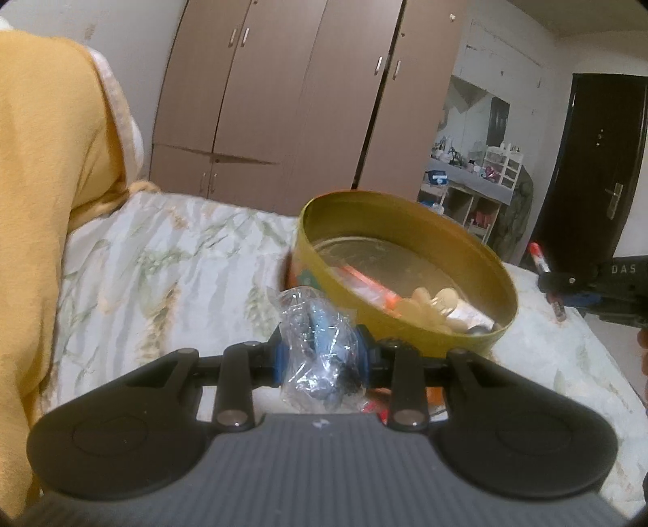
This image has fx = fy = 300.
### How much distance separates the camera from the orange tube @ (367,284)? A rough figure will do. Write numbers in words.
one foot

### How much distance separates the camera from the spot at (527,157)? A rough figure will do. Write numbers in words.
seven feet

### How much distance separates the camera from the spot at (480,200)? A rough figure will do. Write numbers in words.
seven feet

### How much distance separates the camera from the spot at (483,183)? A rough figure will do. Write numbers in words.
six feet

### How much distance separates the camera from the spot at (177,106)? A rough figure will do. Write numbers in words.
five feet

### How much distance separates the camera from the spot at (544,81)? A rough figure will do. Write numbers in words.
six feet

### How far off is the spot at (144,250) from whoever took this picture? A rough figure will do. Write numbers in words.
one foot

